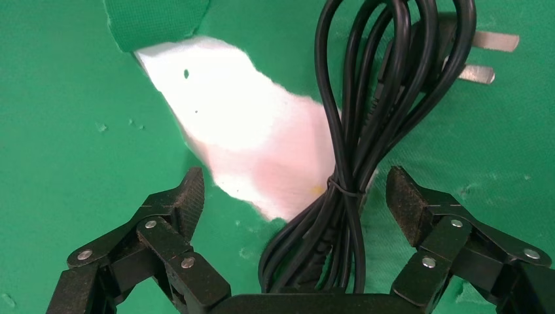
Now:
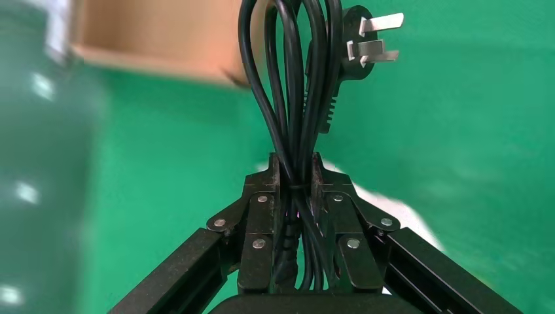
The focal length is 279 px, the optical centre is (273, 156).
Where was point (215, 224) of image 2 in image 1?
on the gripper
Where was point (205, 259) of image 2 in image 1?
on the gripper
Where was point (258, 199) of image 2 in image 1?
on the gripper
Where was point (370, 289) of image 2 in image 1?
on the gripper
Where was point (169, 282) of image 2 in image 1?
on the gripper
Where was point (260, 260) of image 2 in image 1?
on the gripper
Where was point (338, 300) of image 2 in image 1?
on the gripper
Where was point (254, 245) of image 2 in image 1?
on the gripper
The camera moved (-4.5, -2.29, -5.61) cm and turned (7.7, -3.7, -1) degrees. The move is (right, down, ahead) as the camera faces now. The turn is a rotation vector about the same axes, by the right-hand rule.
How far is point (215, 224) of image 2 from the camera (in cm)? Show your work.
Match in image 1: it moves with the camera, so can't triangulate
Depth ≈ 10.5 cm
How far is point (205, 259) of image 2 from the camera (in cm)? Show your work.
Match in image 1: it moves with the camera, so can't triangulate
Depth ≈ 9.1 cm
